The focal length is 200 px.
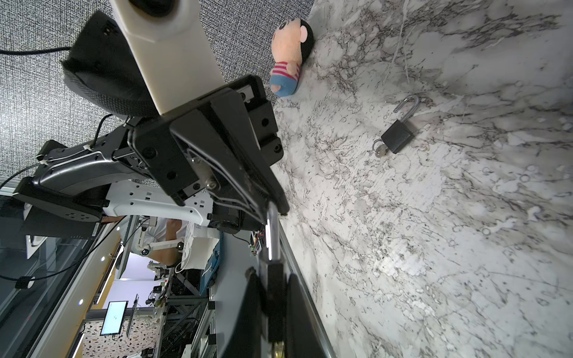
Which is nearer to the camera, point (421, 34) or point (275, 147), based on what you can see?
point (275, 147)

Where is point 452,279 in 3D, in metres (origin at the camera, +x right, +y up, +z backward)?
(0.157, -0.090, -0.179)

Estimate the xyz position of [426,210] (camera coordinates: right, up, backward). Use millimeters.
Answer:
(155, -38, -209)

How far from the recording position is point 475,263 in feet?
0.552

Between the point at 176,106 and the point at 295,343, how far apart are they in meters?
0.140

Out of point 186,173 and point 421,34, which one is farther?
point 421,34

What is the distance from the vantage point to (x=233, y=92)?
0.422ft

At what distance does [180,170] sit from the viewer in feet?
0.475

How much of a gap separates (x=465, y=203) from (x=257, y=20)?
679 millimetres

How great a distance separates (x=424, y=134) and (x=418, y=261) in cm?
13.0

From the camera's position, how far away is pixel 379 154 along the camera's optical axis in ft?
0.867

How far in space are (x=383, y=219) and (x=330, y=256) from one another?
0.343 feet

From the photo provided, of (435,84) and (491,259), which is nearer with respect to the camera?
(491,259)

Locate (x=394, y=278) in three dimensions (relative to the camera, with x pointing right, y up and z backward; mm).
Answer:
(129, -111, -222)

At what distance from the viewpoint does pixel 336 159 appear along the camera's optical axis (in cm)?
34.8

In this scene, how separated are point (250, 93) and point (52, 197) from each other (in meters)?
0.374

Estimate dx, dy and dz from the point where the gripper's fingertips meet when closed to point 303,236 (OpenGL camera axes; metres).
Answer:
(0.050, -0.064, -0.284)

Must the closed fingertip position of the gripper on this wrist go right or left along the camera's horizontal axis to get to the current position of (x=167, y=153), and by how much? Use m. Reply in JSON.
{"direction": "left", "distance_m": 0.073}

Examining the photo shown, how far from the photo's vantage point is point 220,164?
10.4 cm

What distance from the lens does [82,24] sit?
0.509 meters

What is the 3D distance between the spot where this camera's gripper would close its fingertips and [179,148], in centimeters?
9.8

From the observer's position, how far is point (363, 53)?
0.346 m

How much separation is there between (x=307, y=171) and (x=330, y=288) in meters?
0.202

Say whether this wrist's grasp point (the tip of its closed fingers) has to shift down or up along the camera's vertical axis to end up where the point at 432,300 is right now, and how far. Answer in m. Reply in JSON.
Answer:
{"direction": "down", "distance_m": 0.063}

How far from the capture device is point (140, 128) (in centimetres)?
12.3

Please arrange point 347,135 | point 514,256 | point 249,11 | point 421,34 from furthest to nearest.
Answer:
point 249,11
point 347,135
point 421,34
point 514,256

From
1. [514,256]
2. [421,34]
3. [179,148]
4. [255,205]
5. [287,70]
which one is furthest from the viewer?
[287,70]
